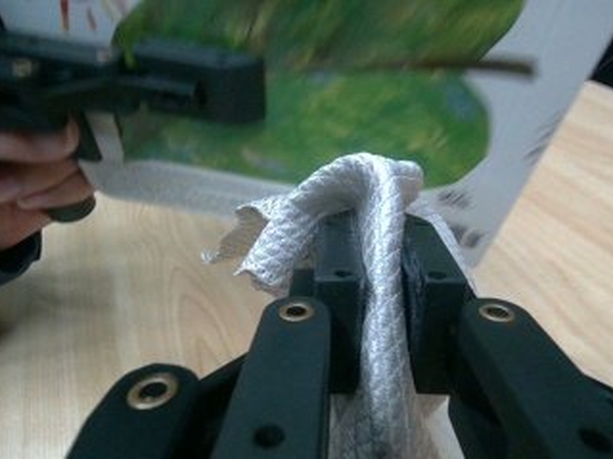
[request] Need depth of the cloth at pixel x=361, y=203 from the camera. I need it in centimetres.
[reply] 10.2 cm.
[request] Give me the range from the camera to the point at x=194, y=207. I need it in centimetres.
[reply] 19.1 cm.
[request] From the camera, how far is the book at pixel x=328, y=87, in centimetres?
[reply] 13.9 cm.
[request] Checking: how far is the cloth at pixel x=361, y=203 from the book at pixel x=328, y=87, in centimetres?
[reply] 5.6 cm.
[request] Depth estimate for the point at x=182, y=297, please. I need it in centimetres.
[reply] 28.5 cm.
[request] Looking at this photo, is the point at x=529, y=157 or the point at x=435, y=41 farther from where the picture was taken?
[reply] The point at x=529, y=157.
